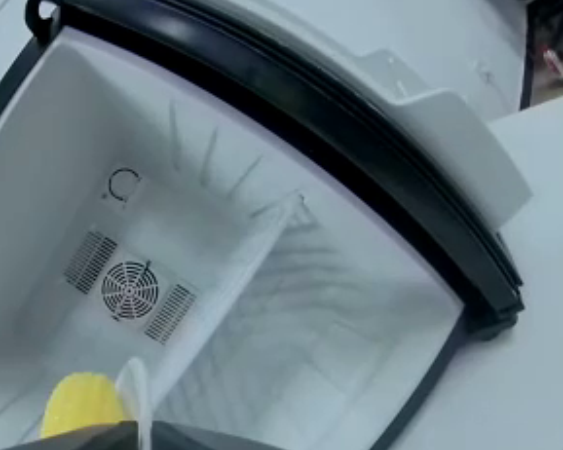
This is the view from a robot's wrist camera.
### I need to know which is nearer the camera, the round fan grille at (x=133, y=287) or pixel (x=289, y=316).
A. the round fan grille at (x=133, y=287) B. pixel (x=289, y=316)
A

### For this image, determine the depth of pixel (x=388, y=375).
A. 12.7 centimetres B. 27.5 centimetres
B

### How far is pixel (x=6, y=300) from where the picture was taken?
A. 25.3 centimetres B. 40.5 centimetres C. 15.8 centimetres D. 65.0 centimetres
A

